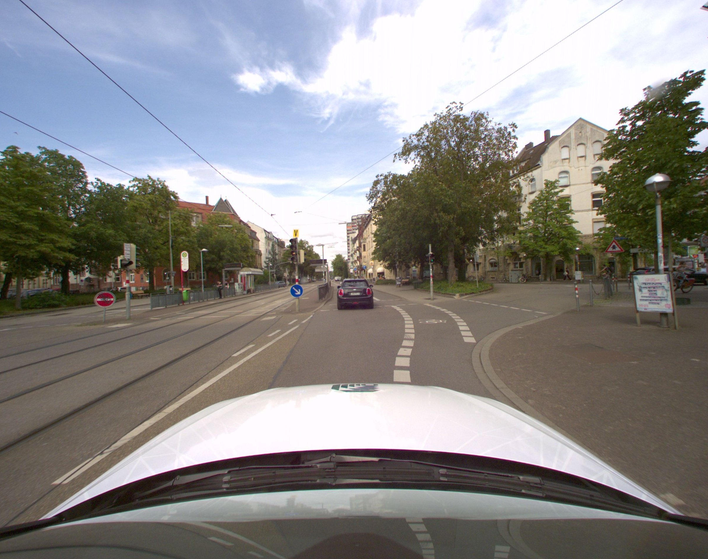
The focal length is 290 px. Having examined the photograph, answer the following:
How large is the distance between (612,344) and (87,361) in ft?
34.7

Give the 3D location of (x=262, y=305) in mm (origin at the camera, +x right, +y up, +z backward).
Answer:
(-5991, -1637, -18515)

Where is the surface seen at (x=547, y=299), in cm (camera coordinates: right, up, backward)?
(975, -98, -1450)

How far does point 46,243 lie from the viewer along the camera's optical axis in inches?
763

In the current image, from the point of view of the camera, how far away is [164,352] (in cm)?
643

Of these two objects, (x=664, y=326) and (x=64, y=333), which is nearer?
(x=664, y=326)

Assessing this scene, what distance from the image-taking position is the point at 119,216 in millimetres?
28897

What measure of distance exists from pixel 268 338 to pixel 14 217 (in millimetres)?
22876

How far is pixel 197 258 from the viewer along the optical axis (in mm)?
41905

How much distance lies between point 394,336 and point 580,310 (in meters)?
7.15

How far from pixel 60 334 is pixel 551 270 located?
41072 mm

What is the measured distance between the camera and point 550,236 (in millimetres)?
32952

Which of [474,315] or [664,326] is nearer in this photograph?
[664,326]

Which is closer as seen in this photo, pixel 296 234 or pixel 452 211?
pixel 296 234

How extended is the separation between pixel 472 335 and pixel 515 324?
2198 millimetres

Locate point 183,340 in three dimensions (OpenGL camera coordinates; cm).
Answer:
(-470, -165, -780)

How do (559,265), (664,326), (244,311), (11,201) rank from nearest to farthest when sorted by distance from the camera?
(664,326)
(244,311)
(11,201)
(559,265)

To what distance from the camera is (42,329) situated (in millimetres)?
11252

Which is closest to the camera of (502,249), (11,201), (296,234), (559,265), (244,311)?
(296,234)

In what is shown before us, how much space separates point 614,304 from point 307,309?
1221 centimetres

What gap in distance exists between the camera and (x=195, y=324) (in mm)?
10825

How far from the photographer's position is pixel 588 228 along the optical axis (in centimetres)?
3694

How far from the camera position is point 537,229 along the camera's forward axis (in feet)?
108
